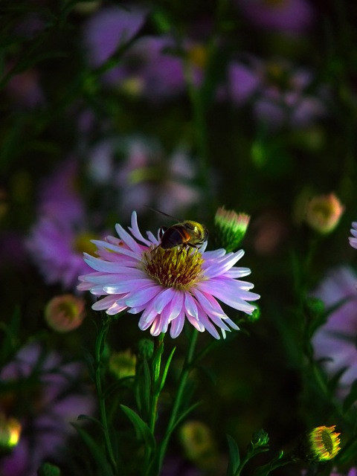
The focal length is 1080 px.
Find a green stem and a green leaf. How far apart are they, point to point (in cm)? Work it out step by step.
Green stem: pixel (100, 391), depth ≈ 21.5 cm
Green leaf: pixel (143, 389), depth ≈ 22.7 cm
Offset in the image plane ≈ 0.8 cm
Depth offset = 22.7 - 21.5 = 1.2 cm
Total distance = sqrt(offset in the image plane^2 + depth offset^2) = sqrt(0.8^2 + 1.2^2) = 1.4 cm
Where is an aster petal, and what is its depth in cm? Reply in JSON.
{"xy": [113, 276], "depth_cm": 21.9}
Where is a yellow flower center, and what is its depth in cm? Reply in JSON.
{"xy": [174, 266], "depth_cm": 23.3}
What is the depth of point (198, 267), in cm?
23.6
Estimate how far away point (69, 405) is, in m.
0.343
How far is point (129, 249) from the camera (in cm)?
23.6
